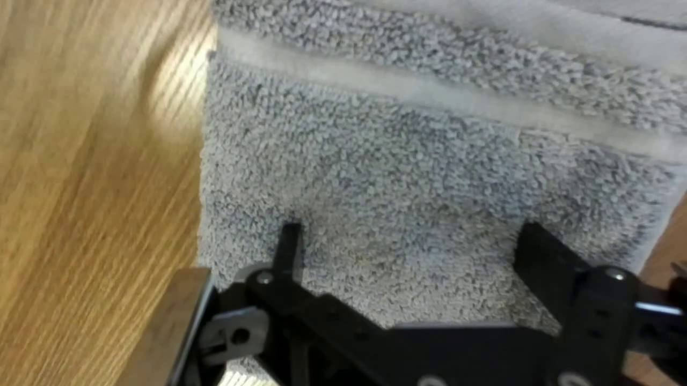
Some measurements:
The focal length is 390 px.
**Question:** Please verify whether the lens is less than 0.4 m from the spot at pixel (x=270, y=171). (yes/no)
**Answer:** Yes

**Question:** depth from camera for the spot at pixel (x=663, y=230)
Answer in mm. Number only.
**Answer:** 156

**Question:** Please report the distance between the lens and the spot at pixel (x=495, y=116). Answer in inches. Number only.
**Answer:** 5.7

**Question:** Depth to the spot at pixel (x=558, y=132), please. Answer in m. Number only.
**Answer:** 0.146

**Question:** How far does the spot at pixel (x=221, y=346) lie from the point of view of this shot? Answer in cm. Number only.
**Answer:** 10.9

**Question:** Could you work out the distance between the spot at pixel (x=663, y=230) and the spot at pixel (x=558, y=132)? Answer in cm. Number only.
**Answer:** 6.1

